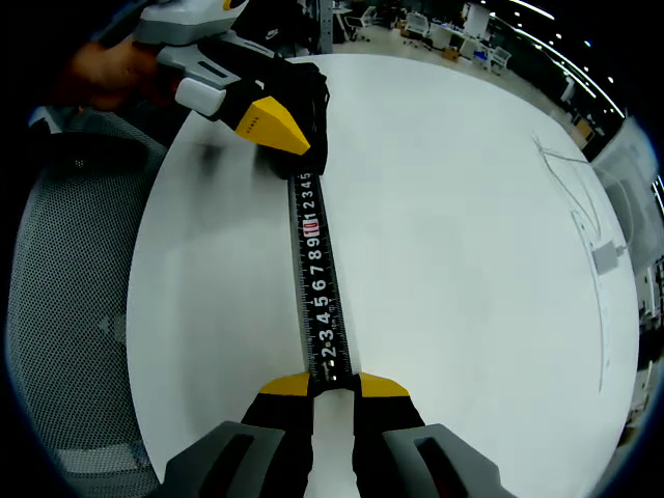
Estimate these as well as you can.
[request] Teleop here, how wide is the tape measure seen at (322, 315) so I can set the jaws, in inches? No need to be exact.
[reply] Somewhere near 1 in.
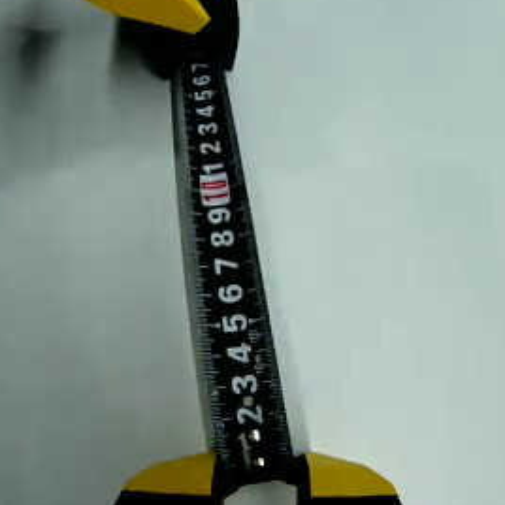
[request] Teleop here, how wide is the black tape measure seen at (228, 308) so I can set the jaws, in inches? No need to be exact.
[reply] Somewhere near 1 in.
